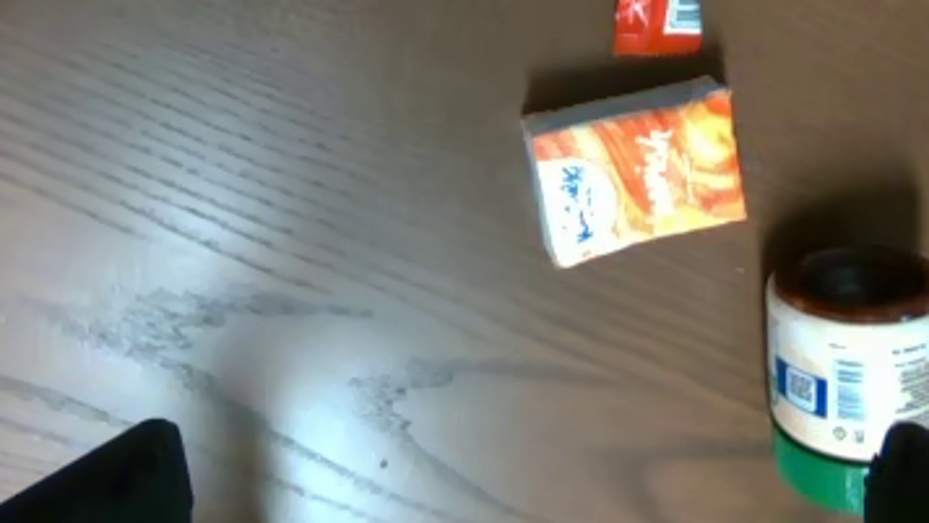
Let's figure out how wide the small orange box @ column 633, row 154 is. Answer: About 71 mm.
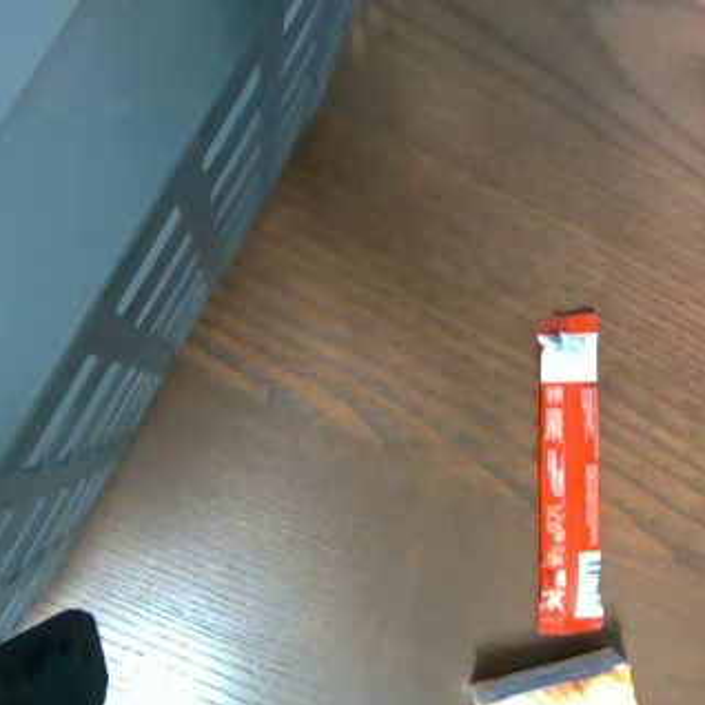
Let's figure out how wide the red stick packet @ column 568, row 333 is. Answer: About 28 mm.
